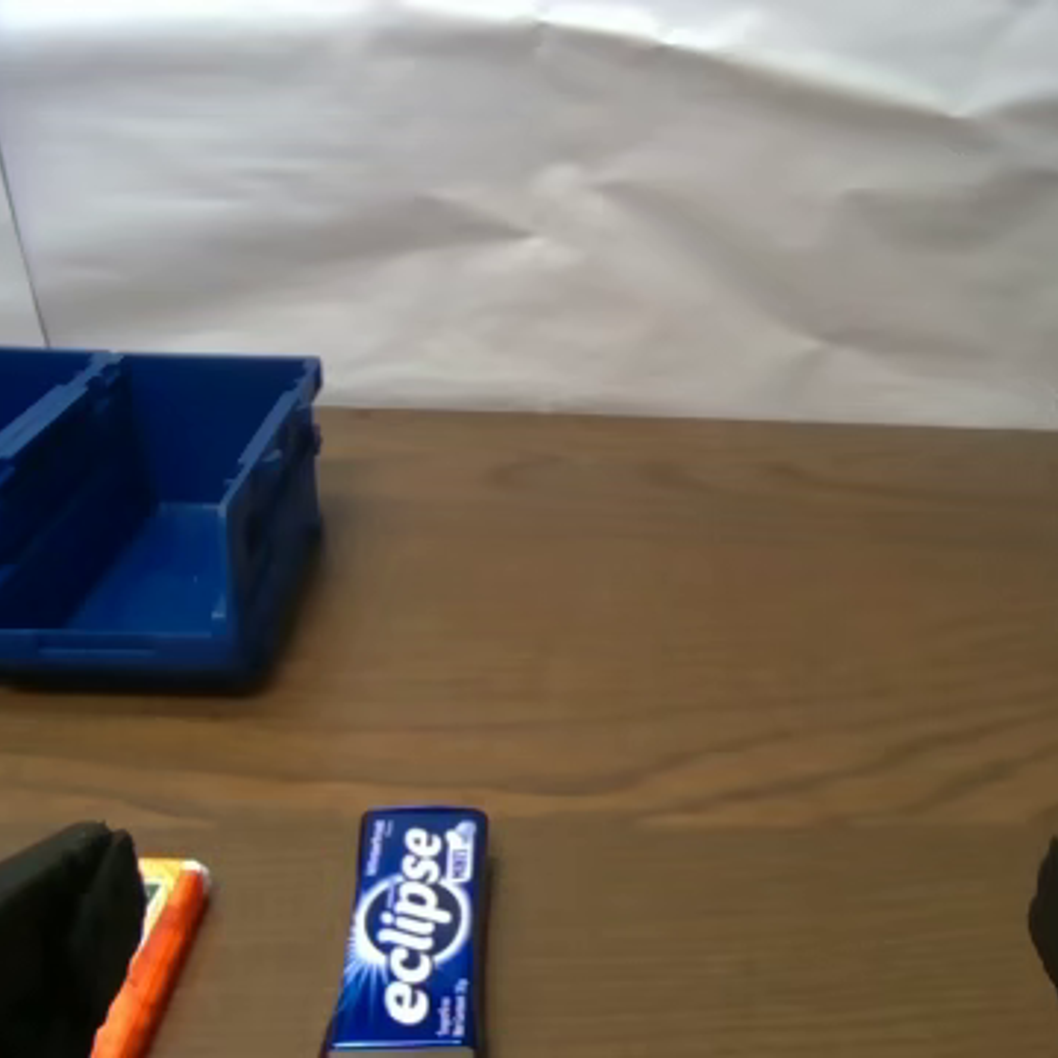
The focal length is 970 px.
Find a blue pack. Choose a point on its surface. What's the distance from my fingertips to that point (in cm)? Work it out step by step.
Where the fingertips would meet: at (599, 834), depth ≈ 9.9 cm
Blue pack: at (409, 1009), depth ≈ 24.1 cm
Forward = object depth - fingertip depth = 24.1 - 9.9 = 14.2 cm
Right of the fingertips ≈ -4.7 cm
Down from the fingertips ≈ 8.8 cm
Total distance = sqrt(forward^2 + right^2 + down^2) = sqrt(14.2^2 + (-4.7)^2 + 8.8^2) = 17.4 cm
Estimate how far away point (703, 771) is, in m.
0.353
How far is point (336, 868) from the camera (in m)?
0.304
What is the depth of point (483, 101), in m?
0.512
